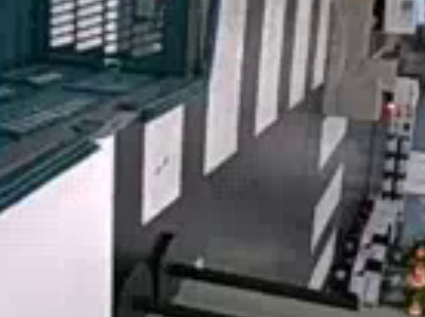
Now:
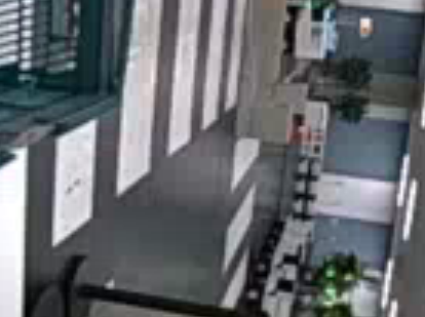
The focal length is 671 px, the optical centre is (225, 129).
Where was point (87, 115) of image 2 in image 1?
[174, 100]
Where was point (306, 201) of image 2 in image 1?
[395, 180]
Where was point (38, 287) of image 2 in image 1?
[127, 266]
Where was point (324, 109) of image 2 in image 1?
[415, 85]
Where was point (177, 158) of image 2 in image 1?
[263, 138]
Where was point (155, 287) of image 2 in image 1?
[243, 266]
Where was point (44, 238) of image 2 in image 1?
[134, 217]
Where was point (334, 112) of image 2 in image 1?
[424, 89]
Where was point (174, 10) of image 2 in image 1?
out of view
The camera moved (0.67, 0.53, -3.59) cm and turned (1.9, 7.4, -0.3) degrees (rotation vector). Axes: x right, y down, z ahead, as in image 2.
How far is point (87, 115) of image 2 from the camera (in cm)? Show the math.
Same point in image 1: (174, 100)
Lens distortion: small
With the camera's turn undone = (174, 100) rotated by (-1.9, -7.4, 0.3) degrees = (86, 121)
Shift in y = 121 - 115 = 6 px, too small to triangulate
Depth ~ 51.3 cm
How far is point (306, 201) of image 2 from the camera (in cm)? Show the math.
Same point in image 1: (395, 180)
Lens distortion: small
With the camera's turn undone = (395, 180) rotated by (-1.9, -7.4, 0.3) degrees = (305, 202)
Shift in x = 305 - 306 = -1 px, too small to triangulate
Depth ~ 1321.3 cm
